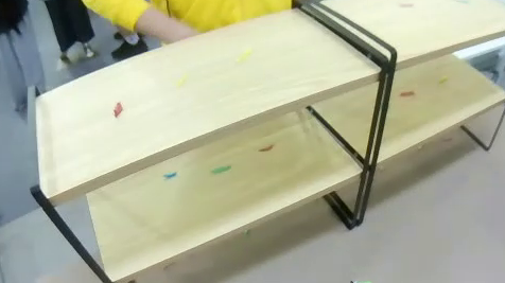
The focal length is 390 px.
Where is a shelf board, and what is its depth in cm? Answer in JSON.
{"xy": [152, 218], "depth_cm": 53.8}
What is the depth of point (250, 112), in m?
0.38
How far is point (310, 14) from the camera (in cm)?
49.7
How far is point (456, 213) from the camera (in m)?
0.66
